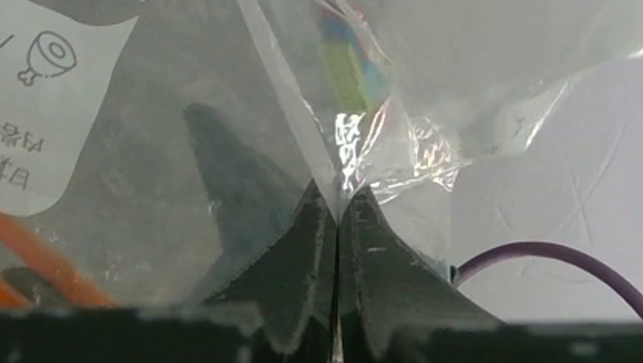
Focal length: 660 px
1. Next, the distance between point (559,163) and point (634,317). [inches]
6.7 inches
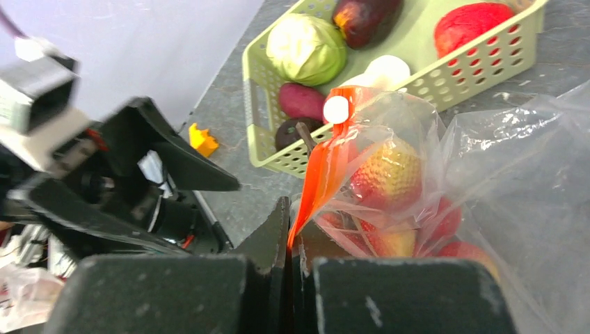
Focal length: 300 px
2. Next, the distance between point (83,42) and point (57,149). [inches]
18.1 inches
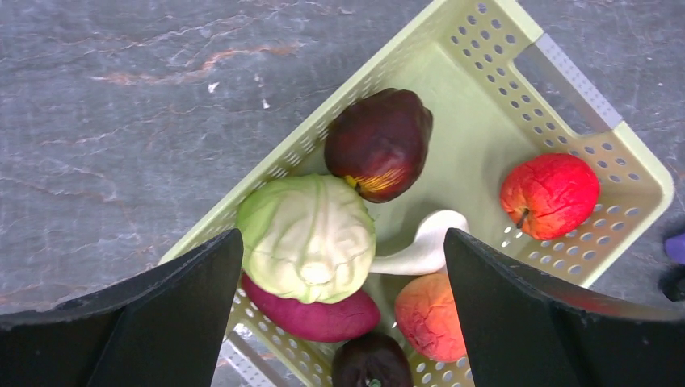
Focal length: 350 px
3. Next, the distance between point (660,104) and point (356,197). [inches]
12.1 inches
